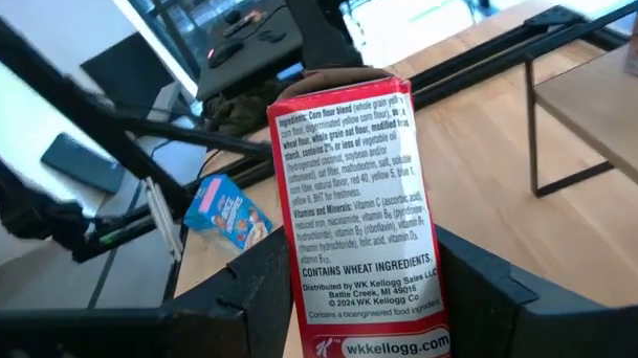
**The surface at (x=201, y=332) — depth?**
around 0.046 m

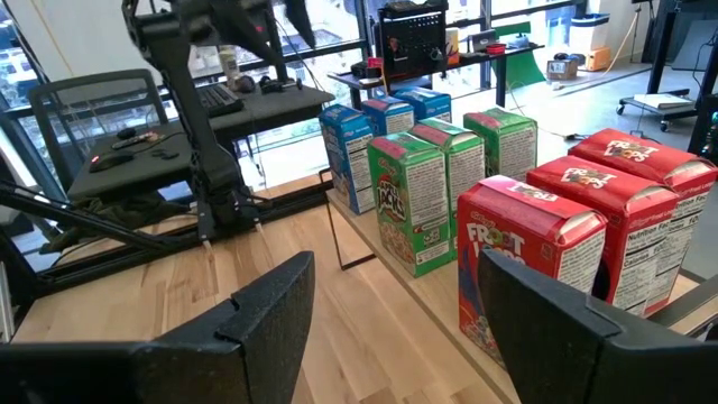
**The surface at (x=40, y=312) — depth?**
around 0.624 m

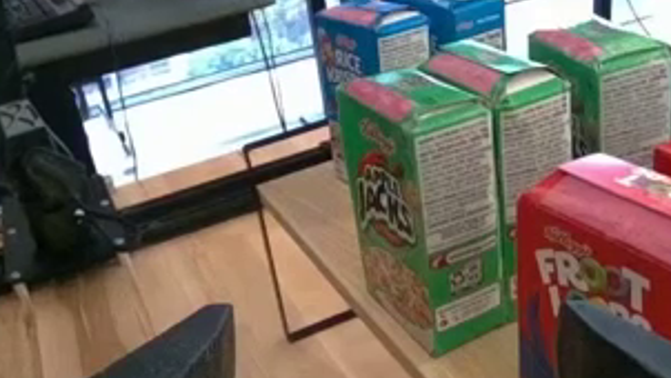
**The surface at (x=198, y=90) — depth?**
around 3.787 m

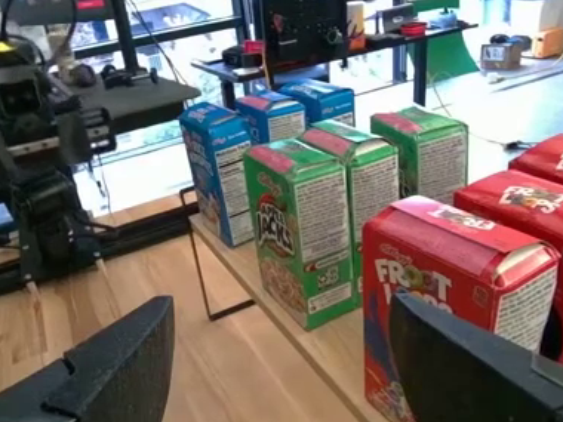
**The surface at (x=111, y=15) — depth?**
around 1.052 m

